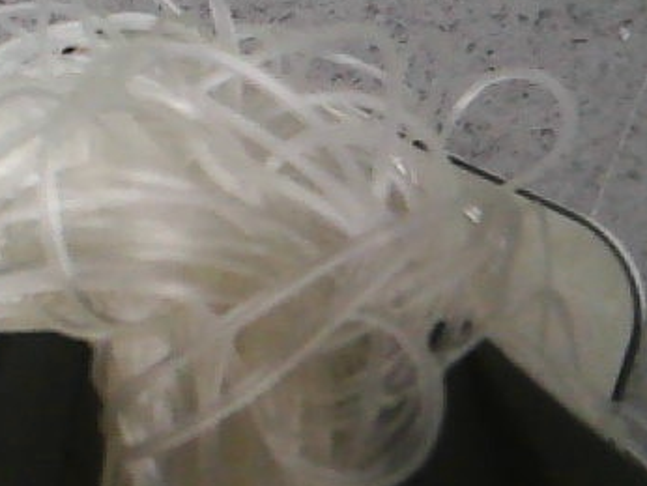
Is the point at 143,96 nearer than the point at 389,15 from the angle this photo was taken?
Yes

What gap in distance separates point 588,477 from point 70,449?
0.149ft

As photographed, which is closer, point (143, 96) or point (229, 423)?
point (229, 423)

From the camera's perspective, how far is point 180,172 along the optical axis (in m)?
0.117

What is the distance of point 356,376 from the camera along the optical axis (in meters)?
0.102

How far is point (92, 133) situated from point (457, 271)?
51mm

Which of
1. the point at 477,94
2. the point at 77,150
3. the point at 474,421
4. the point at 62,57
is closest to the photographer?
the point at 474,421

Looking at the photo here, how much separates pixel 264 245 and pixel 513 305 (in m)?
0.093

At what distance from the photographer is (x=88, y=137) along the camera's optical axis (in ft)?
0.396

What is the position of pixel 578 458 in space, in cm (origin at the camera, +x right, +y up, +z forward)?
(2.2, -1.8, 8.6)

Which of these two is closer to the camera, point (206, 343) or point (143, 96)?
point (206, 343)

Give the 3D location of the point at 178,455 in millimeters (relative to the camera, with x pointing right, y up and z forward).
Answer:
(-15, -22, 100)

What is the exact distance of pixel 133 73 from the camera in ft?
0.419

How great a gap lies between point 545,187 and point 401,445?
155 millimetres

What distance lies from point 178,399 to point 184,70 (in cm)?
5.0

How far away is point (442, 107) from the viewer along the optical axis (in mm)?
245

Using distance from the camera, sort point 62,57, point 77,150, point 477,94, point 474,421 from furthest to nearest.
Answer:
1. point 477,94
2. point 62,57
3. point 77,150
4. point 474,421

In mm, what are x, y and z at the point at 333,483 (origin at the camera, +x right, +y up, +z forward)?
(1, -25, 100)

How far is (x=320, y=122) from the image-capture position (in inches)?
4.75

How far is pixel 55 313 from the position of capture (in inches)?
4.31

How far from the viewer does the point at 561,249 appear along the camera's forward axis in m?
0.201

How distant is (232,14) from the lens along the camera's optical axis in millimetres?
241
